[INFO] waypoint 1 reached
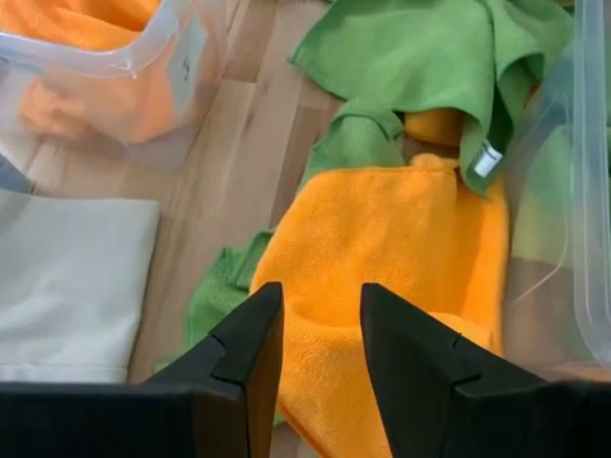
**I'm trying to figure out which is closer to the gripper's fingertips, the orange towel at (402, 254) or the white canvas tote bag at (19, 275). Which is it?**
orange towel

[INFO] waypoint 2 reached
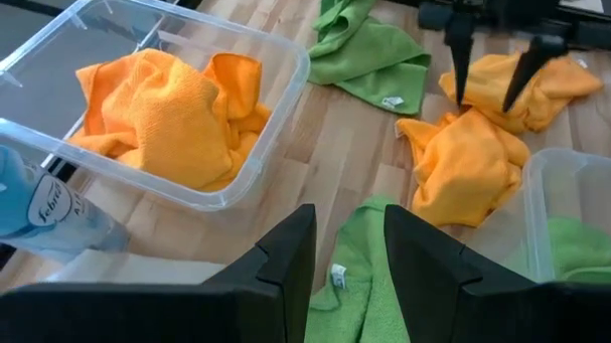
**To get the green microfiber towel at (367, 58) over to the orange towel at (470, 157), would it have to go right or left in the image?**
right

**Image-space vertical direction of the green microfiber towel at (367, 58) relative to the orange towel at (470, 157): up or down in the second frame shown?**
up

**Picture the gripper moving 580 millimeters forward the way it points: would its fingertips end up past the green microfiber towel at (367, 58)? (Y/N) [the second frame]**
Y

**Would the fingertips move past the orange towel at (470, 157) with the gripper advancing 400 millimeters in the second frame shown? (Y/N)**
Y

